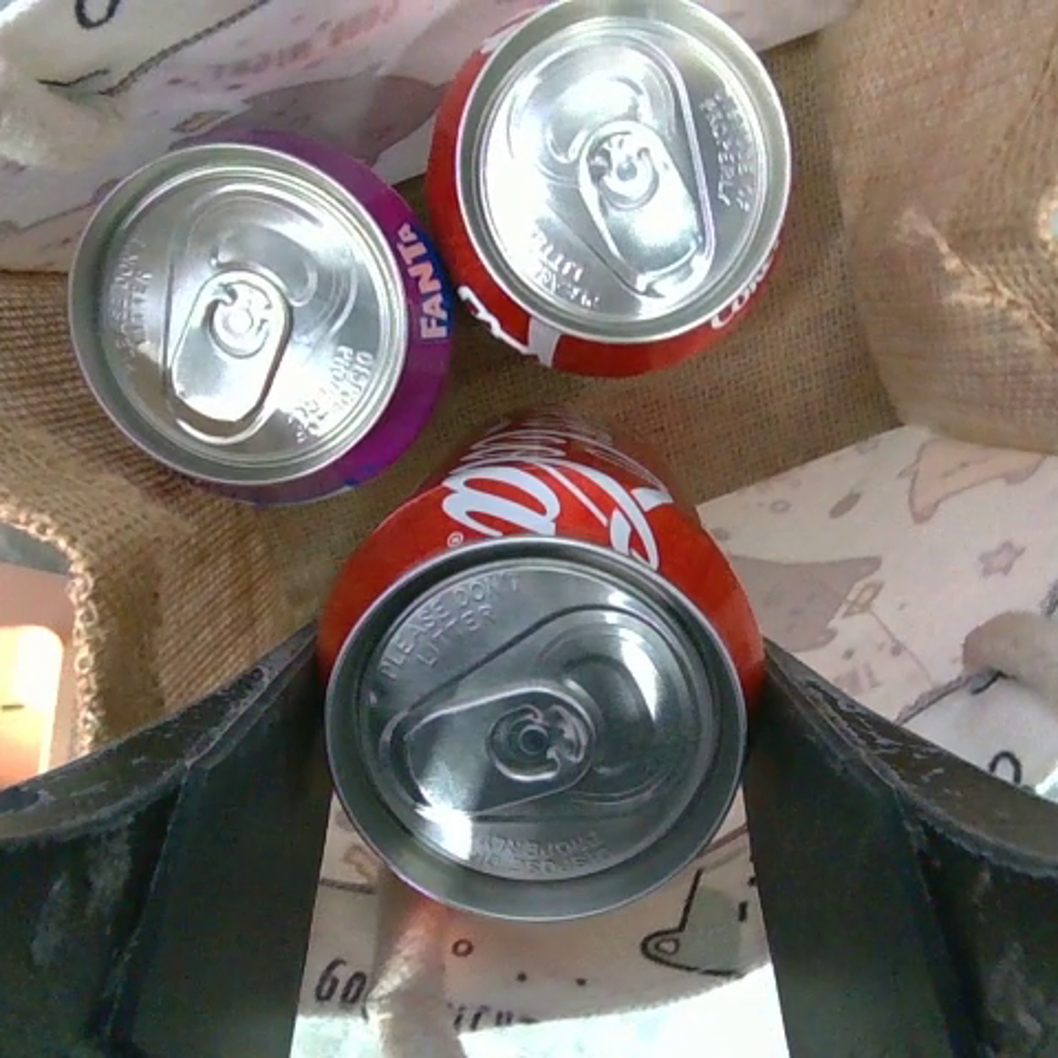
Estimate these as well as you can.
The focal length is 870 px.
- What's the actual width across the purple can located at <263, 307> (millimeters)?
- ~60 mm
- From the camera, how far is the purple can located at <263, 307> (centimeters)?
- ~13.7 cm
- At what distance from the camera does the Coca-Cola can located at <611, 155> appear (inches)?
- ~5.3 in
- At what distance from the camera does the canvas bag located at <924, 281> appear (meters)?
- ~0.150 m
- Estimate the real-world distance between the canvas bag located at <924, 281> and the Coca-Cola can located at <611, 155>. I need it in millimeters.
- ~60 mm
